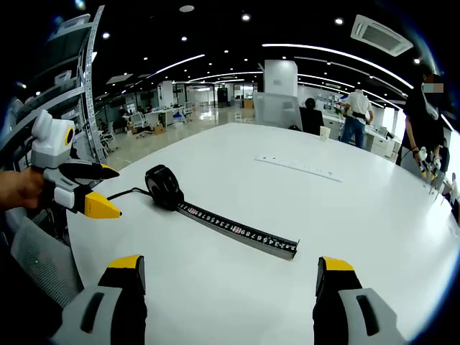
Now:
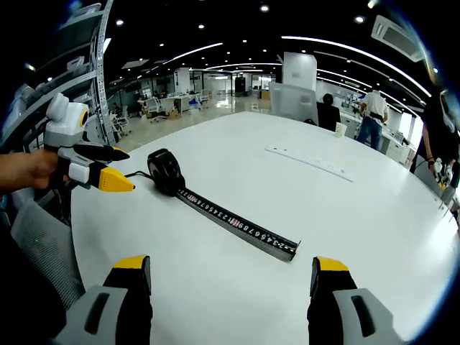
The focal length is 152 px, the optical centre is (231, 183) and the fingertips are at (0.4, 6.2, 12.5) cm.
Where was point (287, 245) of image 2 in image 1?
[288, 245]
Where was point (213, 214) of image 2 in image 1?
[215, 224]
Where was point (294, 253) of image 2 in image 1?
[295, 251]
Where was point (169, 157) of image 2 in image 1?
[168, 173]
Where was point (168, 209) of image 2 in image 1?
[168, 223]
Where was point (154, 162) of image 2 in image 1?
[153, 178]
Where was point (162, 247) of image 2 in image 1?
[163, 259]
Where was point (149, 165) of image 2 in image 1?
[148, 182]
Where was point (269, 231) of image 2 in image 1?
[269, 234]
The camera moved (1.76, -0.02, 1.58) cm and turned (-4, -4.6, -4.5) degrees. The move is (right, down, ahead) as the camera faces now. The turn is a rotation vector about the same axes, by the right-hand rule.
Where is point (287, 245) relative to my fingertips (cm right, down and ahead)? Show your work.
Match in image 1: (288, 245)
Lens distortion: too large to triangulate
Depth ≈ 18.8 cm
Right of the camera ≈ 7.8 cm
Down from the camera ≈ 8.6 cm
Offset = (right, down, depth) - fingertips = (7.8, 8.6, 18.8) - (0.4, 6.2, 12.5) = (7.4, 2.4, 6.3) cm
Between the fingers? no
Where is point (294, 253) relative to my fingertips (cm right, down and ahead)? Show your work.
Match in image 1: (295, 251)
Lens distortion: too large to triangulate
Depth ≈ 17.7 cm
Right of the camera ≈ 8.4 cm
Down from the camera ≈ 9.4 cm
Offset = (right, down, depth) - fingertips = (8.4, 9.4, 17.7) - (0.4, 6.2, 12.5) = (8.0, 3.2, 5.2) cm
Between the fingers? no
